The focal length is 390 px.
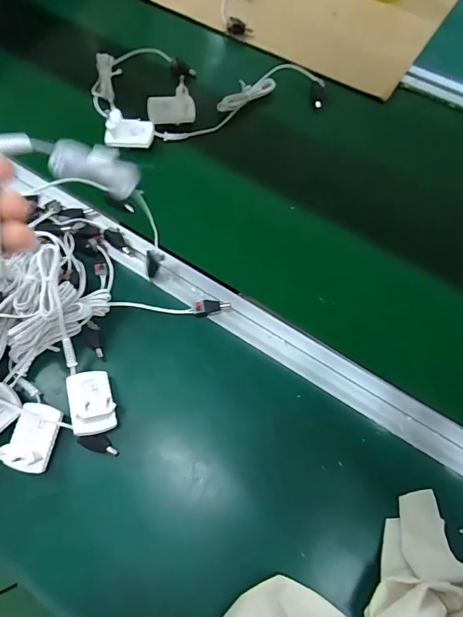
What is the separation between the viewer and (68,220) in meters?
0.45

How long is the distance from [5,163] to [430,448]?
1.360 feet

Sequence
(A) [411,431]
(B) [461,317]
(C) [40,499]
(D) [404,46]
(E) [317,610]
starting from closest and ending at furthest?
(E) [317,610] < (C) [40,499] < (A) [411,431] < (B) [461,317] < (D) [404,46]

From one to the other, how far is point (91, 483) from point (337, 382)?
0.861 feet

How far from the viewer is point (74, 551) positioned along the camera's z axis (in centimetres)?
34.5

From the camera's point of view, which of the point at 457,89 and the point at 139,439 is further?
the point at 457,89

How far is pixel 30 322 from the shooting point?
35.7cm

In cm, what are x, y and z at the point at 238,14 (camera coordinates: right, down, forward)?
(1.0, -45.7, 63.2)

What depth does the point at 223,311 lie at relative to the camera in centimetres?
42.7

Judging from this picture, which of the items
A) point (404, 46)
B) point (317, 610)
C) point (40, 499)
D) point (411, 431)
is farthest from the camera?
point (404, 46)

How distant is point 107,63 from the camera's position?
58.6 cm

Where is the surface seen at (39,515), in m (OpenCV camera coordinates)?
(-0.177, 0.190, 0.347)

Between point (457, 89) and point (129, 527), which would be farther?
point (457, 89)

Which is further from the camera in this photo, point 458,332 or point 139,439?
point 458,332

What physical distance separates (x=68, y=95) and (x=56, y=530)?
74.4cm

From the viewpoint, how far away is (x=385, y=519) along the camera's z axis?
1.167ft

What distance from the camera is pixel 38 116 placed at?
749 millimetres

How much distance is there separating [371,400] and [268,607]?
0.671 ft

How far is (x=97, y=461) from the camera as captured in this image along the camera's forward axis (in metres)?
0.38

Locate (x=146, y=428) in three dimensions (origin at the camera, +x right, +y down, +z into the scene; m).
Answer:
(-0.089, 0.126, 0.402)

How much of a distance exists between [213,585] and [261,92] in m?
0.60

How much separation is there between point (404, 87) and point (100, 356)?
0.55 m

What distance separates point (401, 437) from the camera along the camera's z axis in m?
0.39
